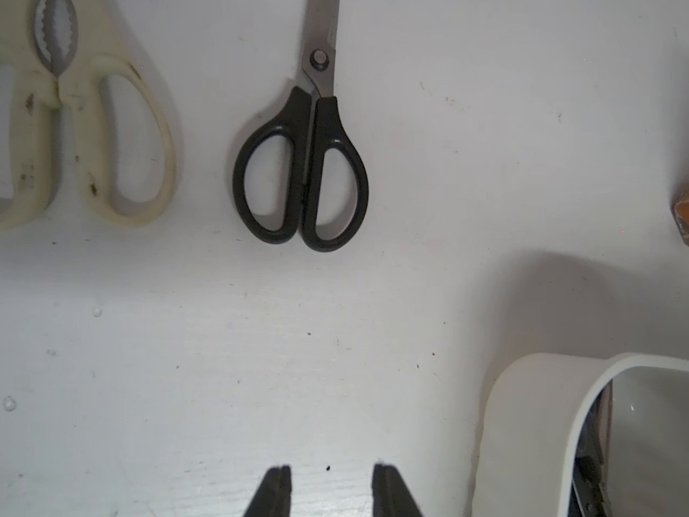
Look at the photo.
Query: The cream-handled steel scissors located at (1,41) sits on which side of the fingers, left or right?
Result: Left, I think.
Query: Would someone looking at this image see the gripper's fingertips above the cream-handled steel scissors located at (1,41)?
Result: No.
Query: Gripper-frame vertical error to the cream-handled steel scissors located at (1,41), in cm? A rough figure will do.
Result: About 10 cm up.
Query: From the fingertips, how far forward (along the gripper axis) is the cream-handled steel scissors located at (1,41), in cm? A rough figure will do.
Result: The cream-handled steel scissors located at (1,41) is 10 cm ahead.
